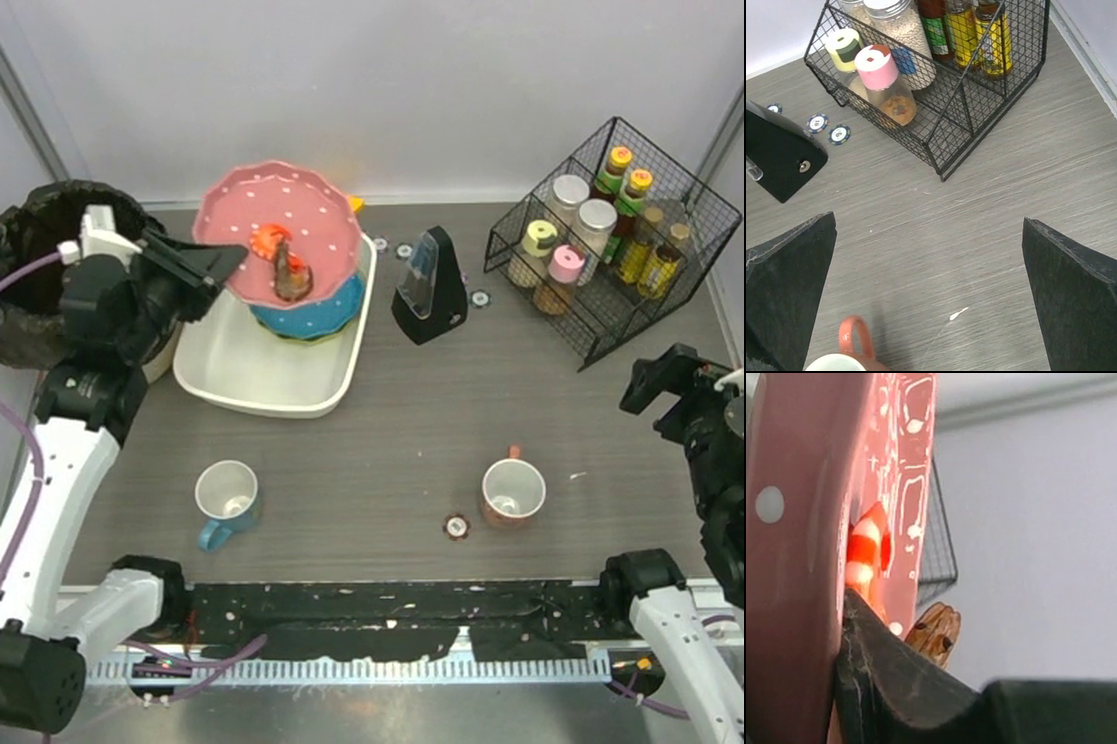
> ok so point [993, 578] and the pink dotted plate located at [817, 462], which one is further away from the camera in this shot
Point [993, 578].
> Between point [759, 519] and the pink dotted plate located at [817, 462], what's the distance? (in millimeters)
15 mm.
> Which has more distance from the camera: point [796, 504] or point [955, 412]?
Point [955, 412].
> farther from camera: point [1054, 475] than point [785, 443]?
Yes.
